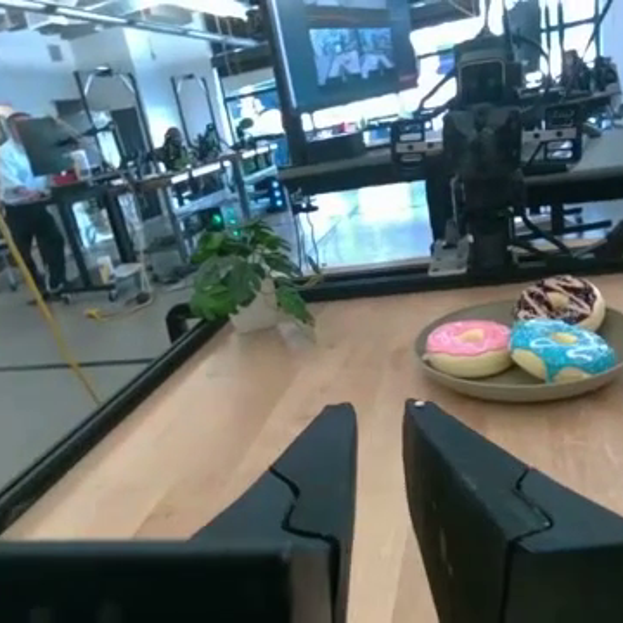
Is the chocolate donut @ (565, 300) closest to the left or right edge of the photo?
A: left
B: right
B
If a grasp were aimed at the exact centre of this view, on which side of the gripper would the chocolate donut @ (565, 300) be, left or right?
A: left
B: right
B
Someone sees this photo directly on a screen. Which half, right or left, should they look at to find the tiny blue donut @ (561, 352)?
A: left
B: right
B
